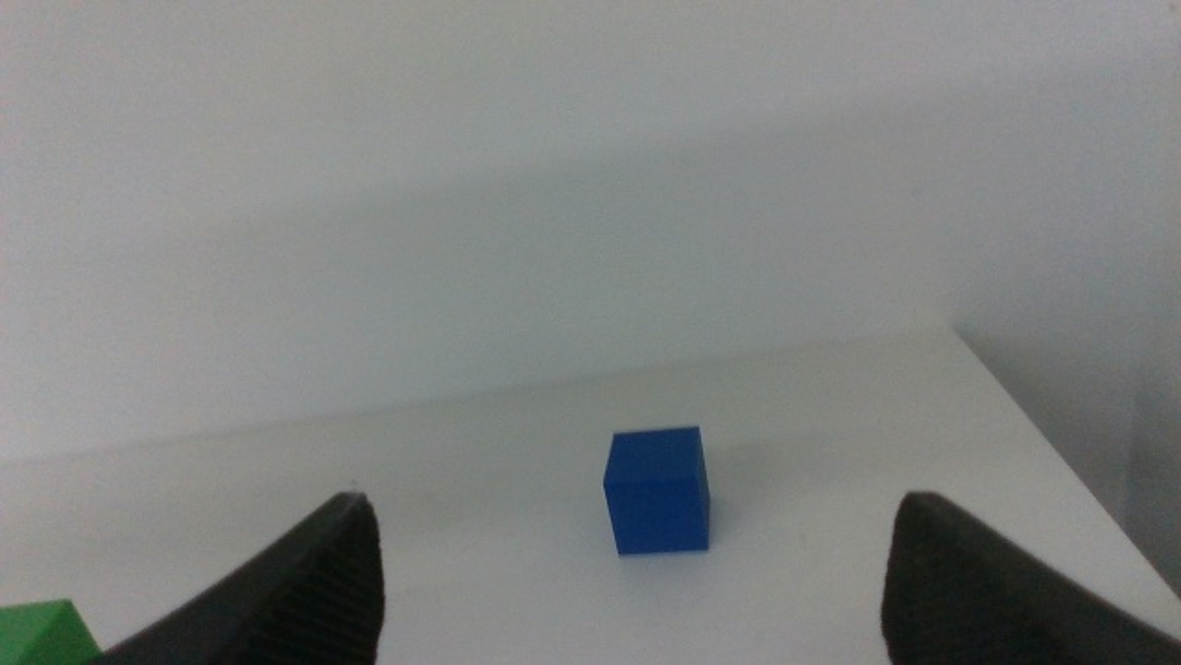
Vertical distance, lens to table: 30.0 cm
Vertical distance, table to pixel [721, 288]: 4.7 cm
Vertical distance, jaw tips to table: 22.1 cm
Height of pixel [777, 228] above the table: 8.9 cm
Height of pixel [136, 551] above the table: 0.0 cm
